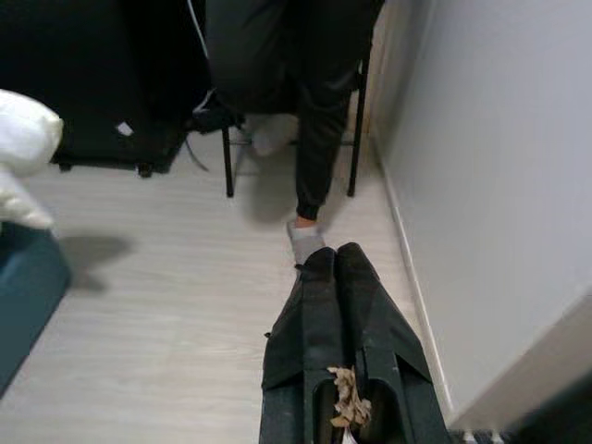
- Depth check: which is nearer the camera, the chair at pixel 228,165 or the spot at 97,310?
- the spot at 97,310
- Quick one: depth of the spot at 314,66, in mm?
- 795 millimeters
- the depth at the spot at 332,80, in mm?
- 810 millimeters
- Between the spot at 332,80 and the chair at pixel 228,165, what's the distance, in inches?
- 19.8 inches
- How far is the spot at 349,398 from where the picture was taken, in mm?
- 63 millimeters
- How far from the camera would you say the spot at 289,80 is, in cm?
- 84.6 centimeters
